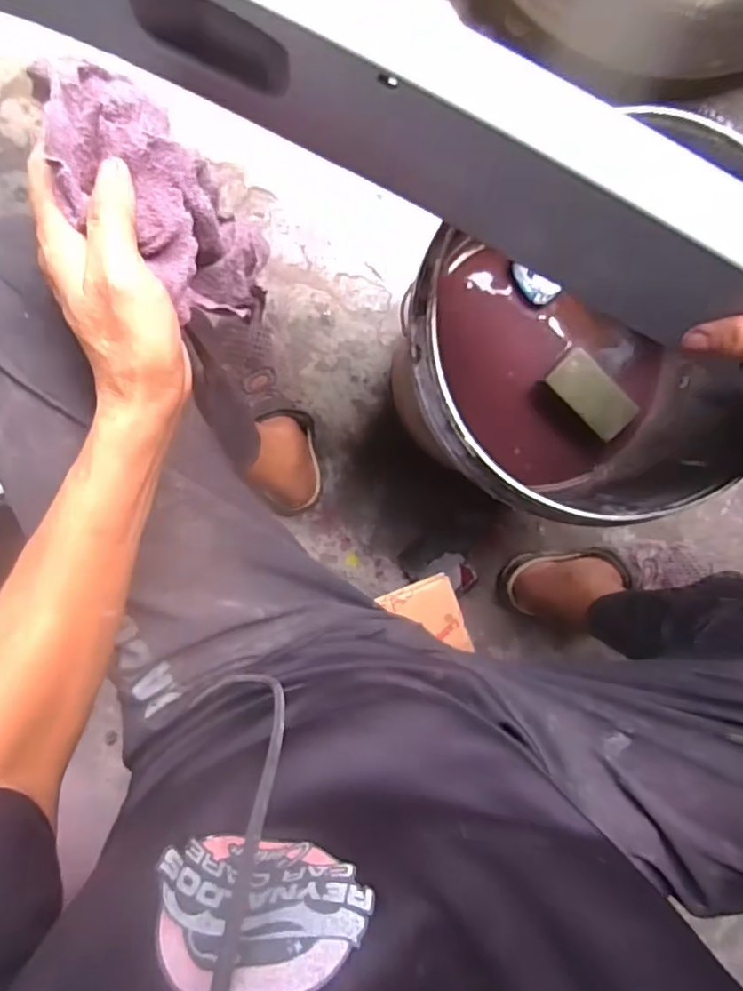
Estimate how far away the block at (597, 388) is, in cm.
61.8
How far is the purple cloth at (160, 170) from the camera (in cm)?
35.5
